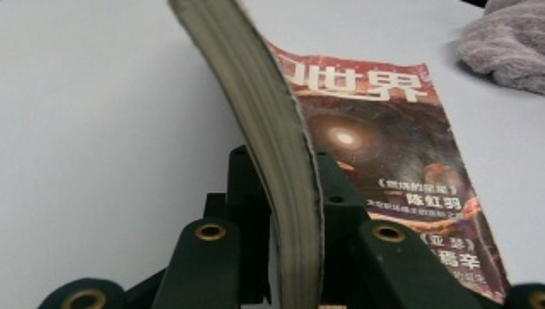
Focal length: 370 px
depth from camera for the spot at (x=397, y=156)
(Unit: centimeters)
22.1 centimeters
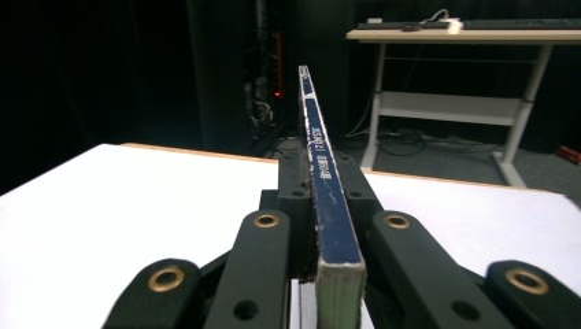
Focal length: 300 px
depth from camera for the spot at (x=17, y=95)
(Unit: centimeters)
102.0 centimeters
